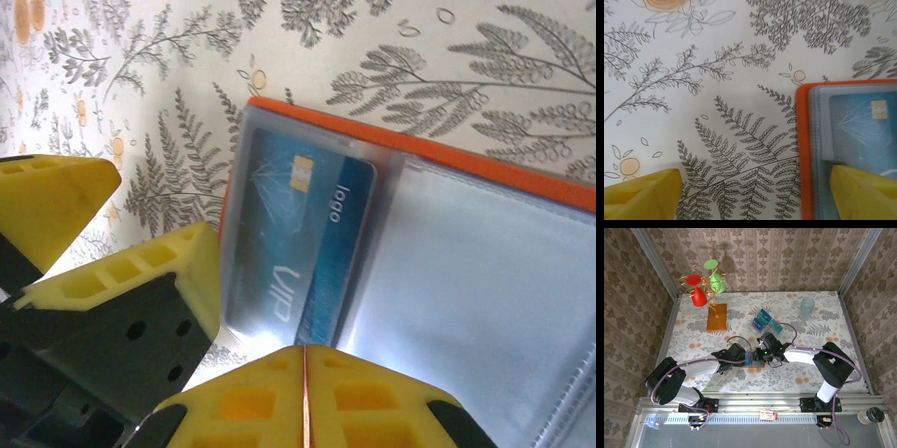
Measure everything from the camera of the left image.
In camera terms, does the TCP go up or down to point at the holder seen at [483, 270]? up
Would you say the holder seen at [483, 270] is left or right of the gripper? right
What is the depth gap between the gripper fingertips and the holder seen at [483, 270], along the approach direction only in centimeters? approximately 1.0 cm
